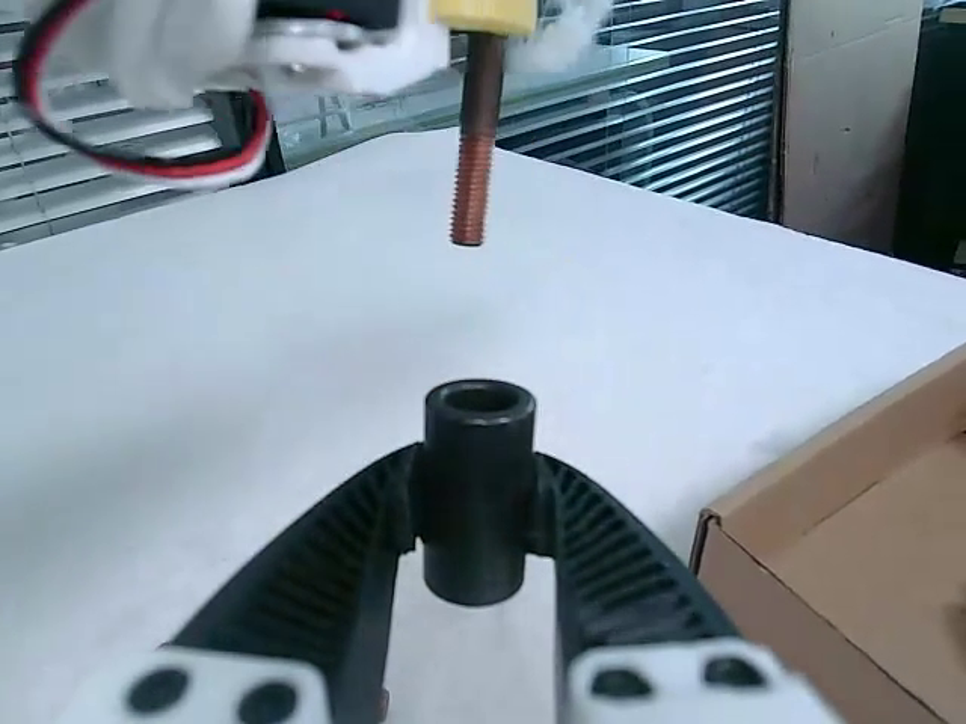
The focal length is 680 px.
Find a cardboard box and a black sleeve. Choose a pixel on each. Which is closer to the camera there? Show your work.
Cardboard box: at (874, 573), depth ≈ 22.4 cm
Black sleeve: at (479, 429), depth ≈ 11.5 cm
Depths: 11.5 < 22.4
Closer to the camera: black sleeve
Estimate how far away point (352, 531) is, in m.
0.105
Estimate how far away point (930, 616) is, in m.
0.210
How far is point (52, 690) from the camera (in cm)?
19.9
